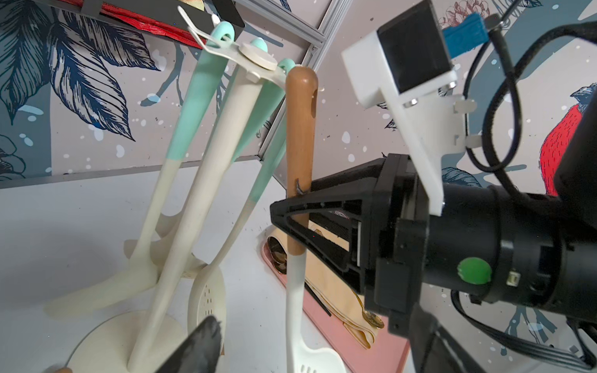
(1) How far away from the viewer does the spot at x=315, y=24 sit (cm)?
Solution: 76.7 cm.
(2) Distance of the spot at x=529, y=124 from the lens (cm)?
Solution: 54.8 cm.
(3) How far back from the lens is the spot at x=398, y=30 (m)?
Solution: 0.115 m.
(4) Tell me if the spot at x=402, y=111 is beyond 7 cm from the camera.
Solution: Yes.
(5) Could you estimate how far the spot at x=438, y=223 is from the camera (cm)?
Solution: 13.1 cm.
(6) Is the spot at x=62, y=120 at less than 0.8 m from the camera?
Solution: Yes.
